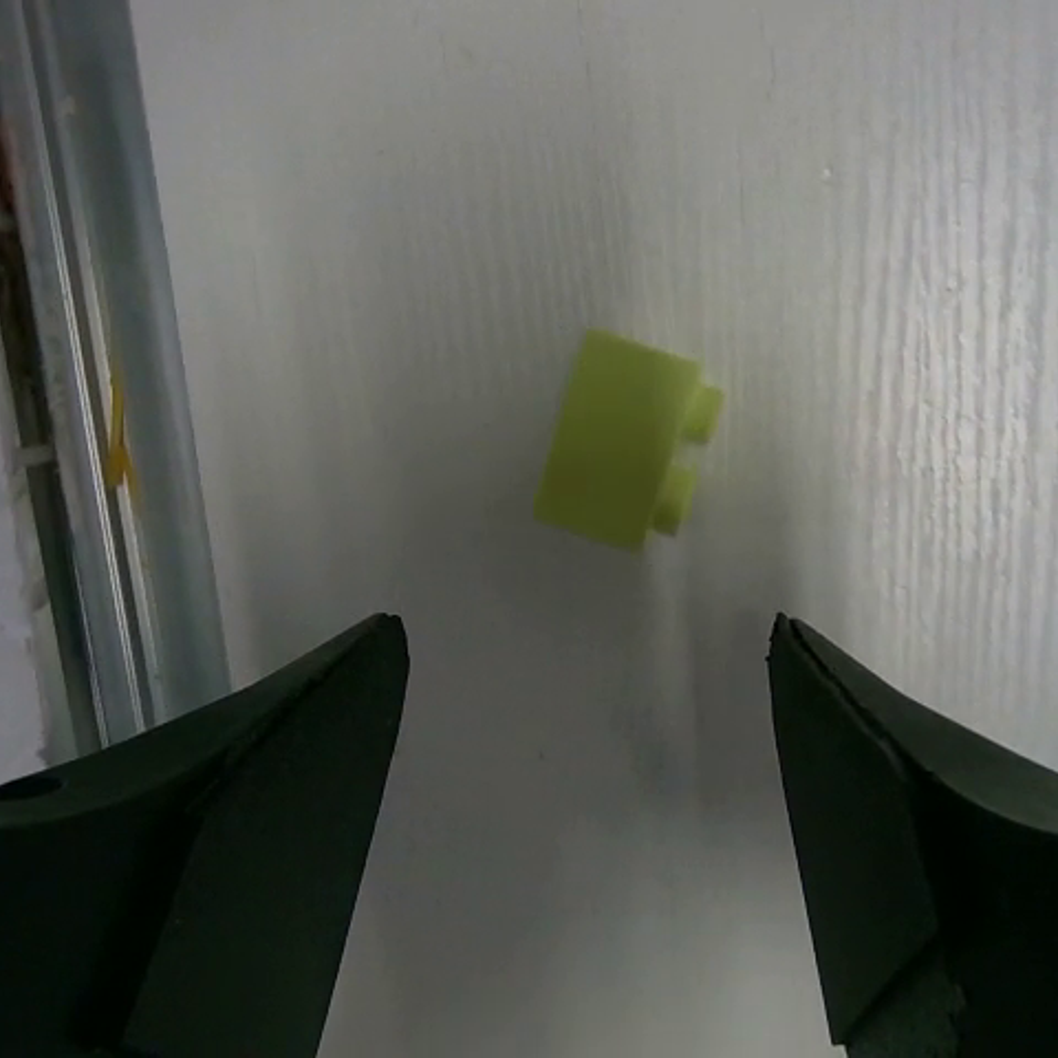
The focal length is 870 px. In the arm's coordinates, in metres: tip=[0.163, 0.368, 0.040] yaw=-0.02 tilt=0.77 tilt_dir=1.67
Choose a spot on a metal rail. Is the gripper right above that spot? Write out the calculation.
Metal rail: at (95, 397)
Where the gripper would land: (604, 611)
Gap right in the picture ≈ -0.112 m
Gap up in the picture ≈ 0.043 m
Picture right, in the arm's axes = (cos(yaw), sin(yaw)) = (cos(-0.02), sin(-0.02)) = (1.000, -0.020)
Picture up, in the arm's axes = (-sin(yaw), cos(yaw)) = (0.020, 1.000)
Move = gap right × picture right + gap up × picture up = -0.112 × (1.000, -0.020) + 0.043 × (0.020, 1.000) = (-0.111, 0.045) m
Target = tip + move = (0.163, 0.368) + (-0.111, 0.045) = (0.052, 0.413) m
Length of the move = √((-0.111)² + 0.045²) = 0.120 m
Lined up (within 0.02 m)? 0.120 ≥ 0.02, so no
